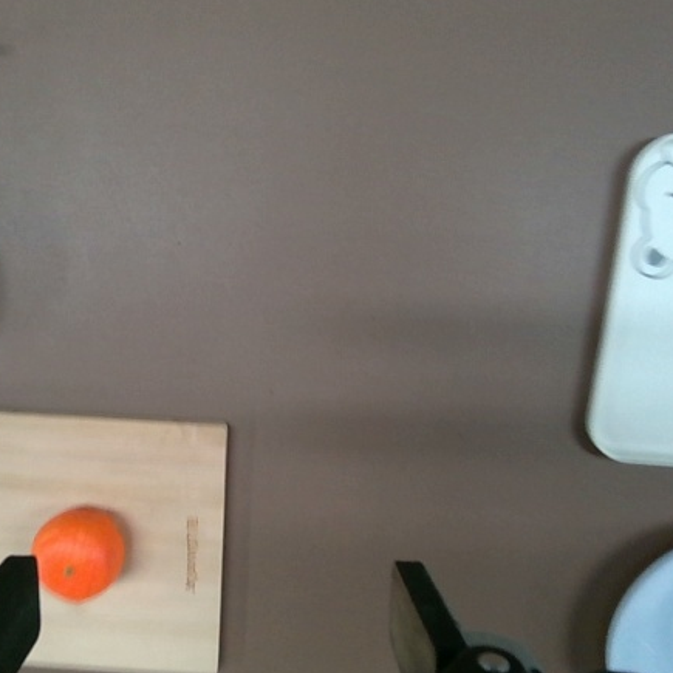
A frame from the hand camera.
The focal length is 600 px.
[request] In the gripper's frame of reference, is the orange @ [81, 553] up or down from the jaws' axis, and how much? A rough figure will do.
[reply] down 11 centimetres
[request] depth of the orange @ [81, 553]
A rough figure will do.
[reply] approximately 47 centimetres
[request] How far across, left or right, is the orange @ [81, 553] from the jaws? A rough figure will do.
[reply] left 13 centimetres
